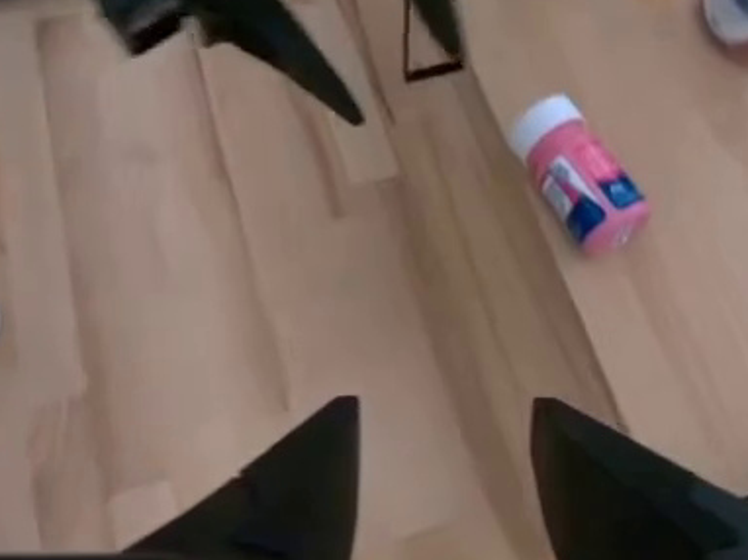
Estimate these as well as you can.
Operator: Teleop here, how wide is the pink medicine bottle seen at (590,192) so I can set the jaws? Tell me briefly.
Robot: Roughly 3.7 centimetres.
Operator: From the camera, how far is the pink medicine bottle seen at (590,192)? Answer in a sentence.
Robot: The depth is 30.9 centimetres.
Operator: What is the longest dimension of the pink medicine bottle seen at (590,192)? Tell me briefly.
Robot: Probably 8.4 centimetres.
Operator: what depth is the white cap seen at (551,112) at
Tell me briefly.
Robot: Roughly 32.2 centimetres from the viewpoint.
